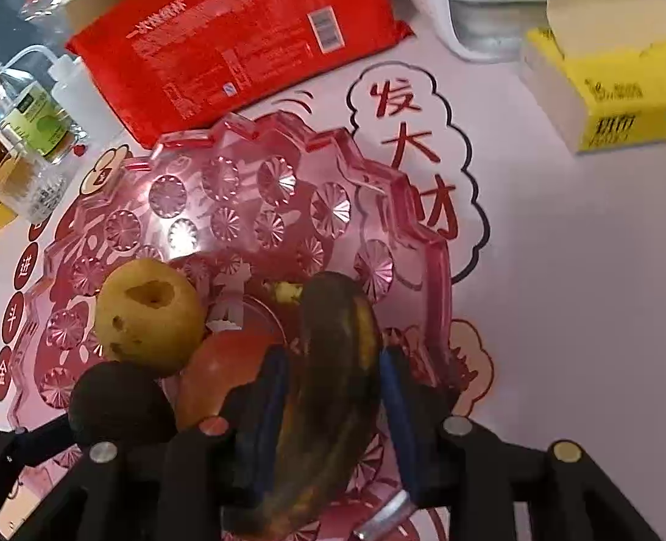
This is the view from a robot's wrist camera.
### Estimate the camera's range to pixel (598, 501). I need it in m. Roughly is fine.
0.05 m.

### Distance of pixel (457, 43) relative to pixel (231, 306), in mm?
273 mm.

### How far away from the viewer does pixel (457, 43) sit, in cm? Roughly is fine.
26 cm.

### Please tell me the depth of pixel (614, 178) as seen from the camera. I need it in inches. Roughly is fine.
8 in.

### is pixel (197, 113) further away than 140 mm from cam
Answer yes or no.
Yes.

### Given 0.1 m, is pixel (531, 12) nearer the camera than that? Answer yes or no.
No.

